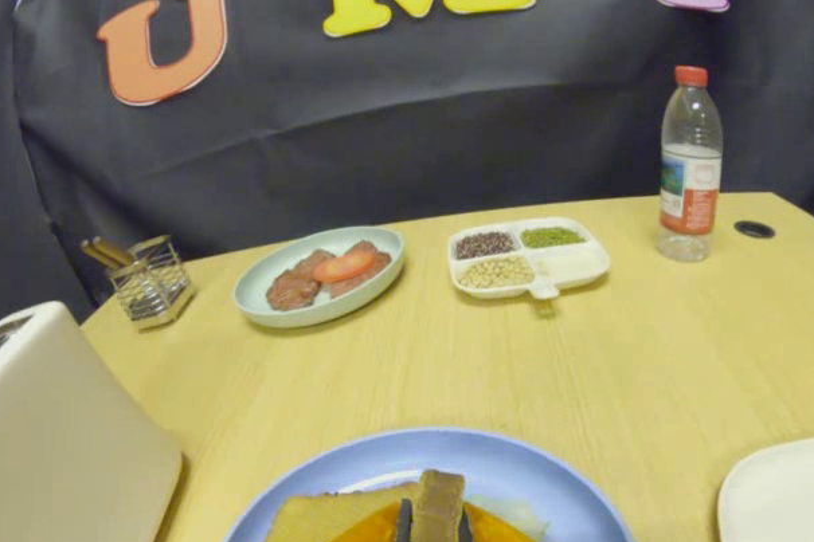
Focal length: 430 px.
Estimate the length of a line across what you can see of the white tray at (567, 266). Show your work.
Real span ≈ 16.4 cm
Opposite edges: (450, 270), (606, 251)
Span in the image = √((606 - 450)² + (270 - 251)²) = 157 px
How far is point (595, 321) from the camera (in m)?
0.349
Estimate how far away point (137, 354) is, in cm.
41.0
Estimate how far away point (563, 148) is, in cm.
66.9
